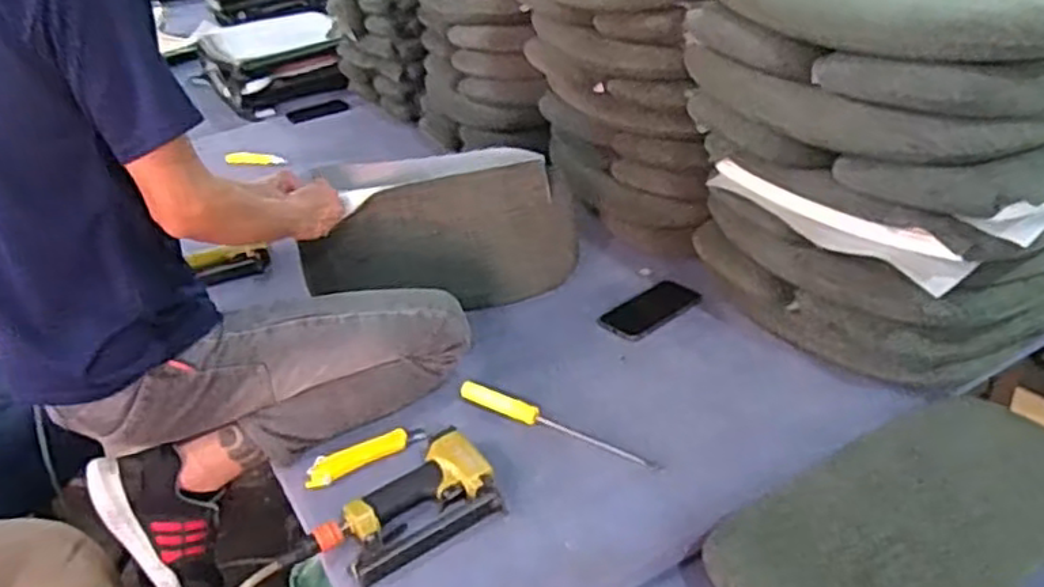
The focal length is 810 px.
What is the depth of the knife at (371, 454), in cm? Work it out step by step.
Edge pixels: (304, 485), (423, 429)
Real span across the view ≈ 16.6 cm
Apparent span = √((423 - 304)² + (485 - 429)²) = 132 px
Depth = focal length · real span / apparent span = 810 · 16.6 / 132 = 101.9 cm
